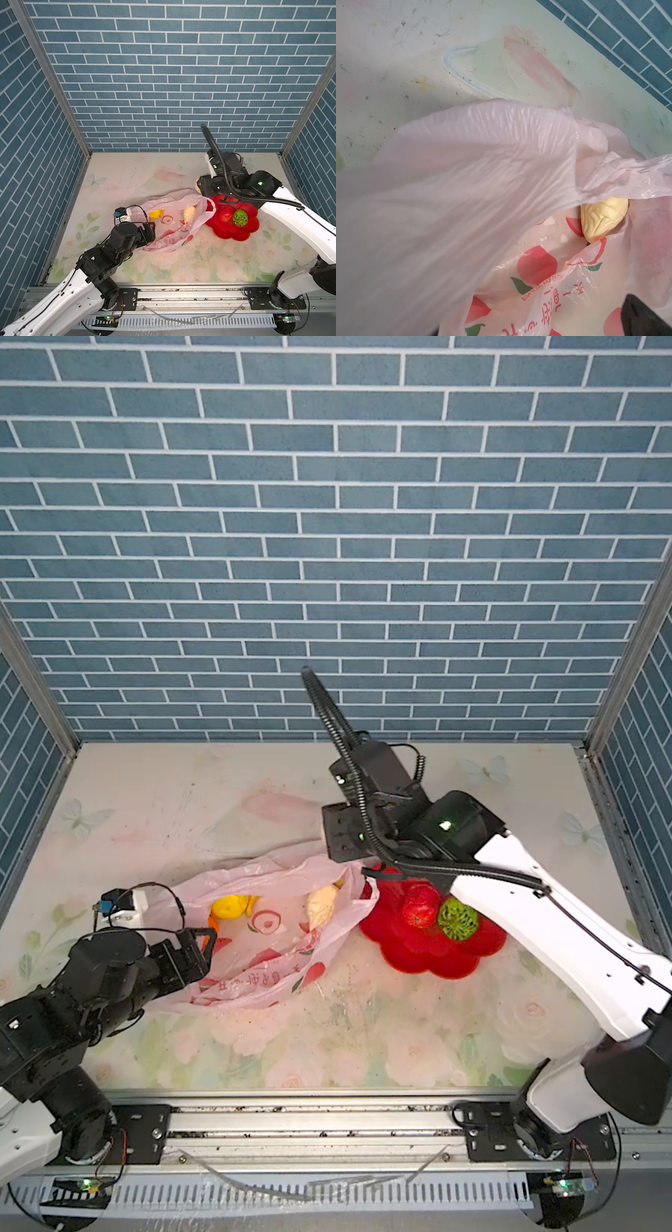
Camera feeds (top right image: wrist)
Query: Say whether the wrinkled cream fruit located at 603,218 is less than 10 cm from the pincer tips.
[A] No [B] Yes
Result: A
